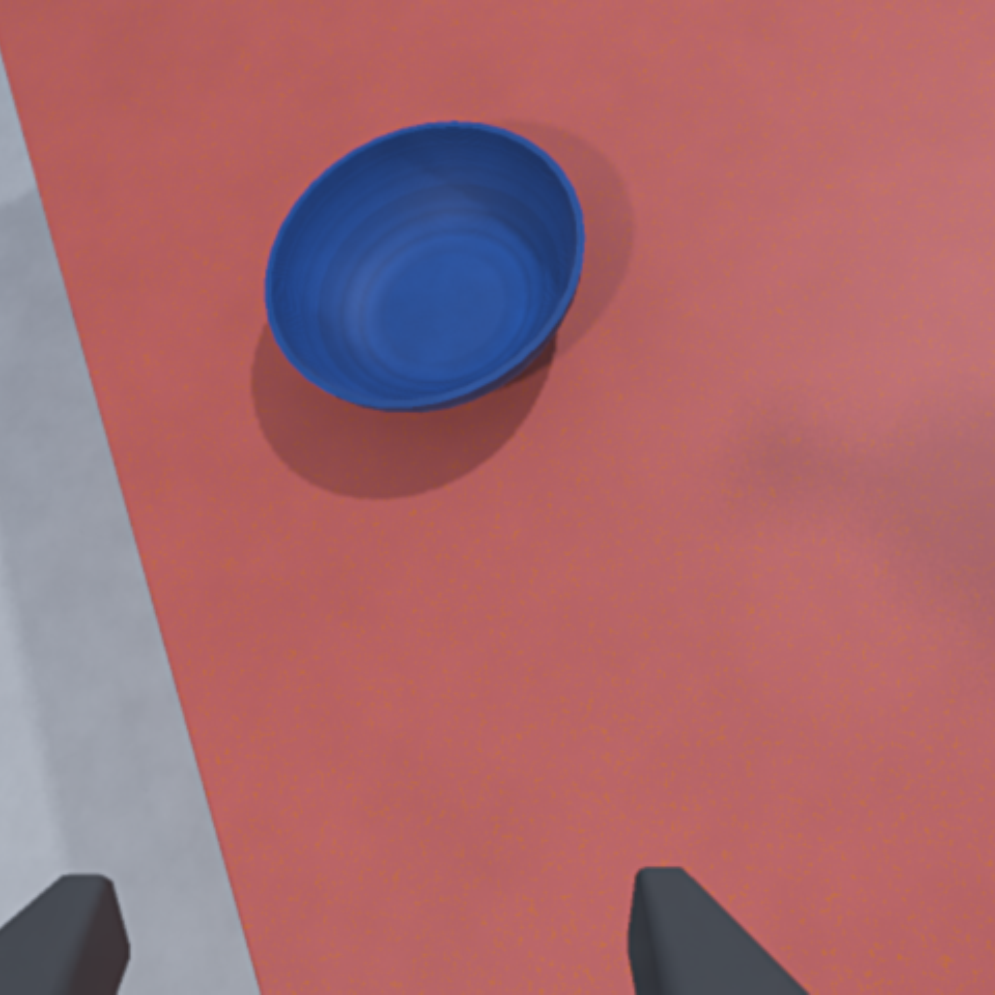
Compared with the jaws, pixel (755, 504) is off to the right.
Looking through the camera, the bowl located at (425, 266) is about 405 mm away.
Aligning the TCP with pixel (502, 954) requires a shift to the right.
